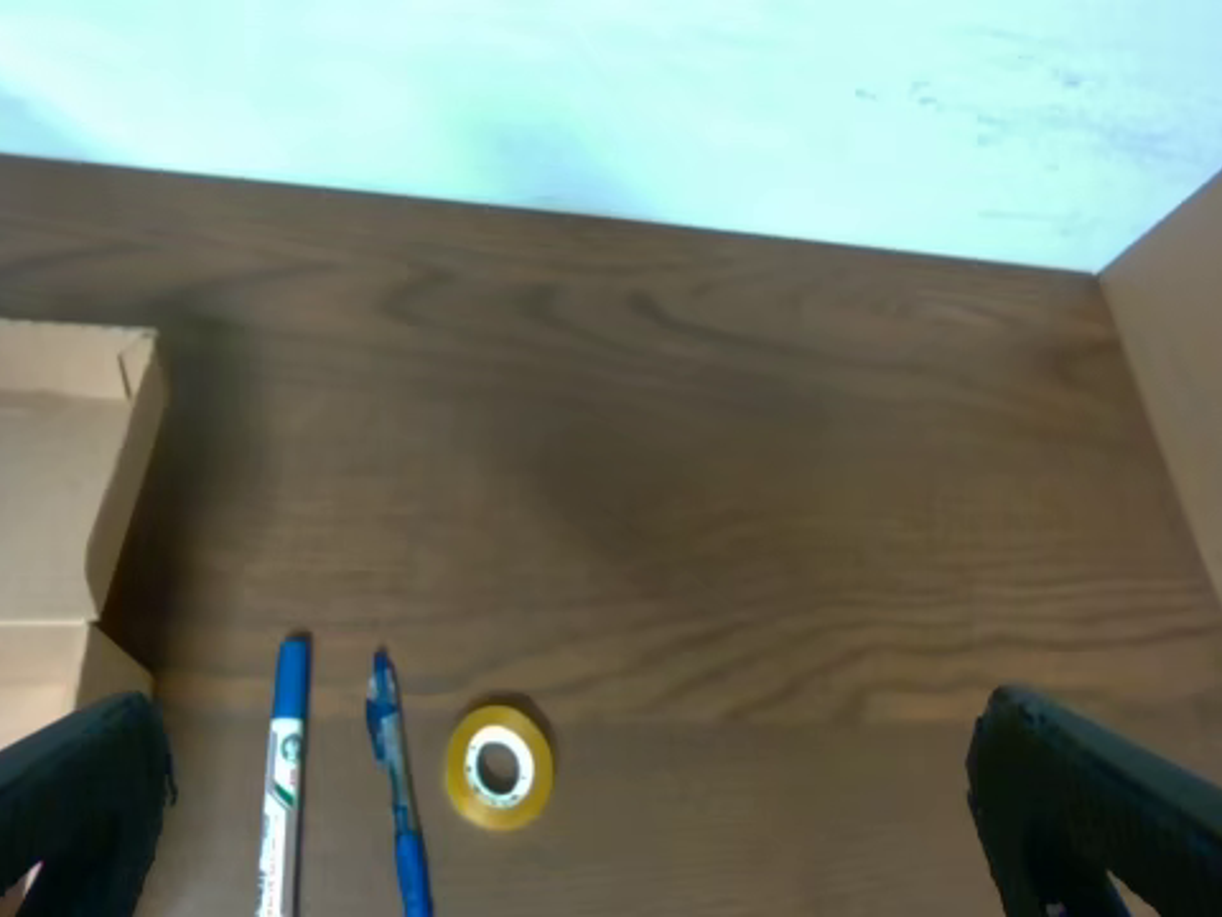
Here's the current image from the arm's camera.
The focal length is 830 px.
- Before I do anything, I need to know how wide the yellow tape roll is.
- 5.3 cm.
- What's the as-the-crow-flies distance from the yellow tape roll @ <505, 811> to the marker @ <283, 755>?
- 11.0 cm.
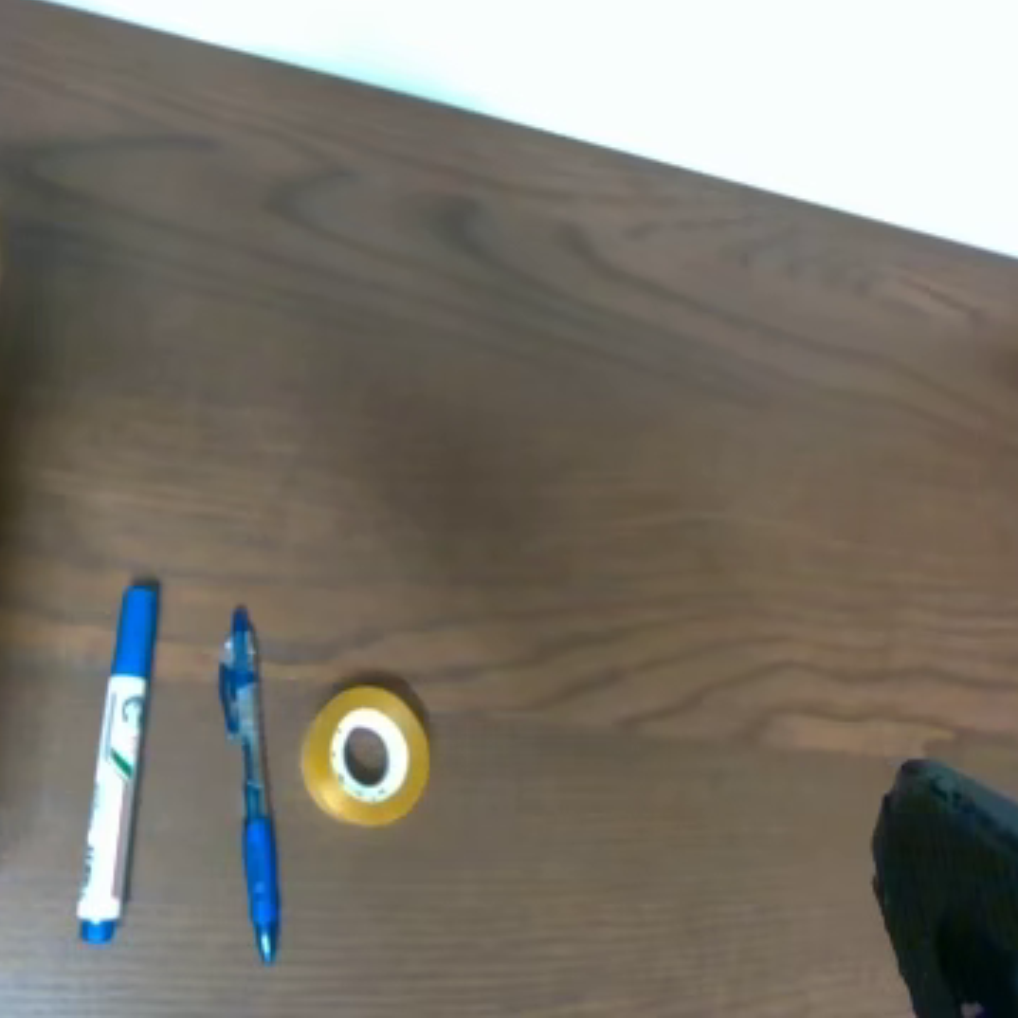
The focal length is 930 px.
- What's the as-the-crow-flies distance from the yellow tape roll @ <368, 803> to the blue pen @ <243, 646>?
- 8.7 cm.
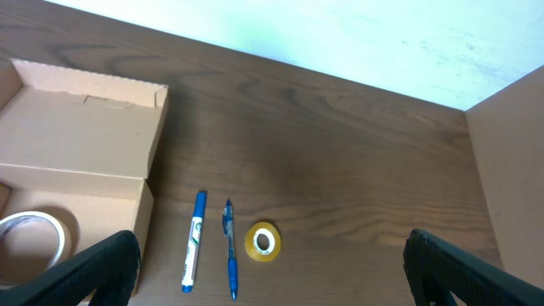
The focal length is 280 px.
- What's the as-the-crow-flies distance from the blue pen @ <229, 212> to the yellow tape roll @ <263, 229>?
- 6.0 cm.
